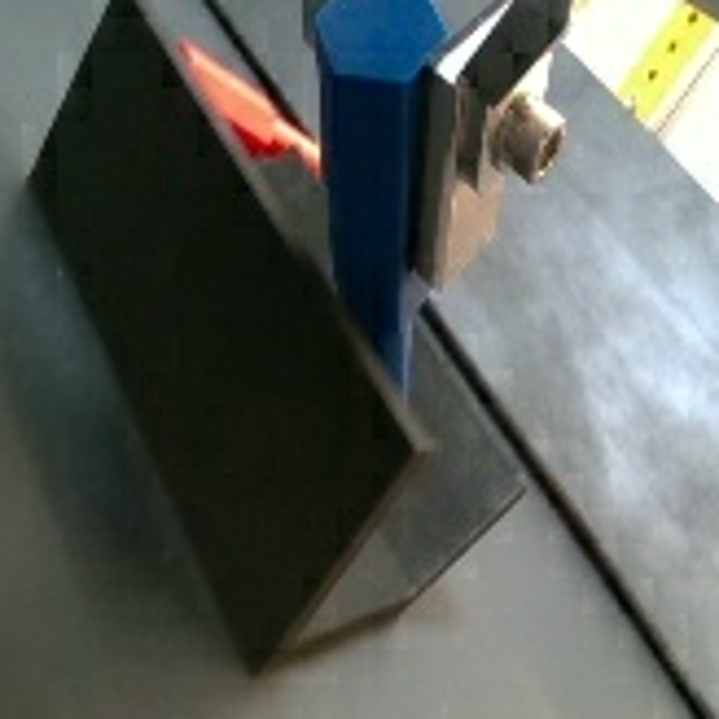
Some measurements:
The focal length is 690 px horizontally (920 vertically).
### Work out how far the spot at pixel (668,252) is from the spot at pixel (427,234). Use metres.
0.326m

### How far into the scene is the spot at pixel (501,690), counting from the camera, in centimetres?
19.6cm

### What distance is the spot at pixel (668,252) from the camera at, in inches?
16.0in

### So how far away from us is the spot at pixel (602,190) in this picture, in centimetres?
42.3cm

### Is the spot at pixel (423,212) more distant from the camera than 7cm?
yes

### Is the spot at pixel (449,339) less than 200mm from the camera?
no

